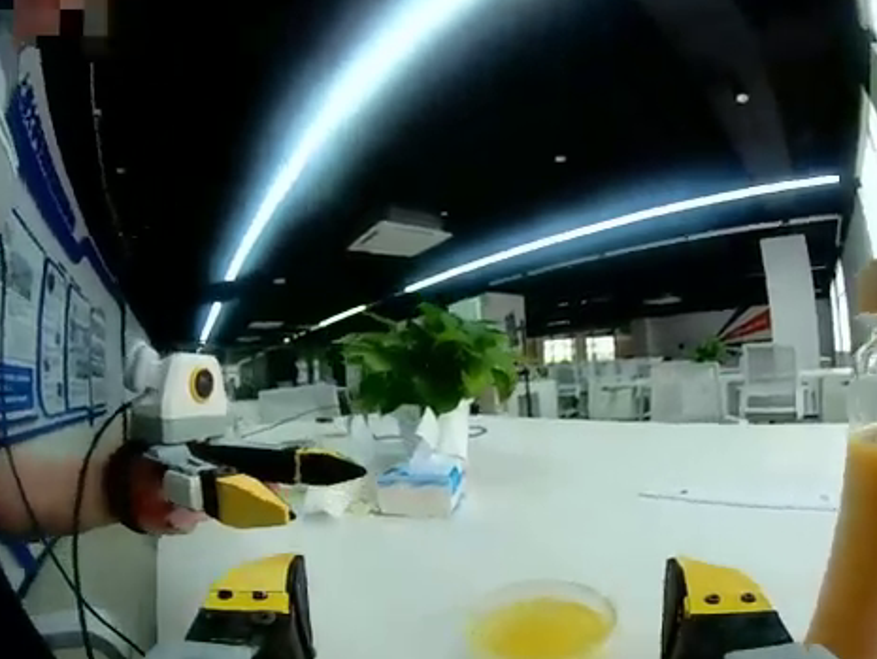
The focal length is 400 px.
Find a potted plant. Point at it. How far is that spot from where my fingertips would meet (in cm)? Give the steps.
Where the fingertips would meet: at (529, 534), depth ≈ 12.8 cm
Potted plant: at (436, 357), depth ≈ 69.5 cm
Ahead = object depth − fingertip depth = 69.5 − 12.8 = 56.7 cm
Right of the fingertips ≈ -11.6 cm
Down from the fingertips ≈ -7.8 cm
Total distance = √(ahead² + right² + down²) = √(56.7² + (-11.6)² + (-7.8)²) = 58.4 cm
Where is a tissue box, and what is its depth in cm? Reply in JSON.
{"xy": [432, 490], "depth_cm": 48.9}
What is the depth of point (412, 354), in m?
0.68
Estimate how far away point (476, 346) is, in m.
0.72
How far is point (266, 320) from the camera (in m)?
5.32
